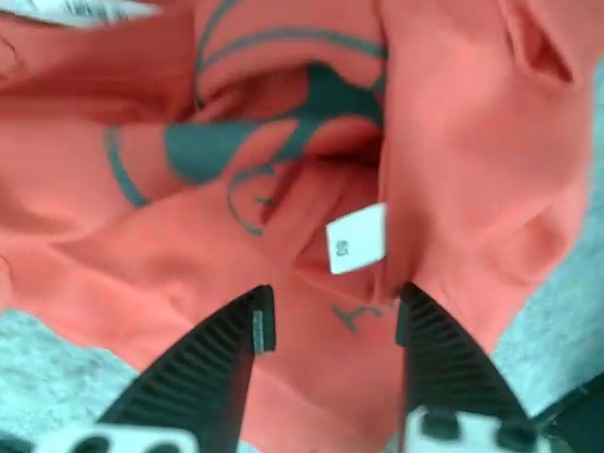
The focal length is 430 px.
[request] Range to point (133, 21)?
A) 8 centimeters
B) 5 centimeters
C) 13 centimeters
[reply] C
[request] What's the depth to point (594, 361)?
A) 22 centimeters
B) 38 centimeters
[reply] A
[request] Depth reading at point (187, 397)?
A) 9 centimeters
B) 16 centimeters
[reply] A
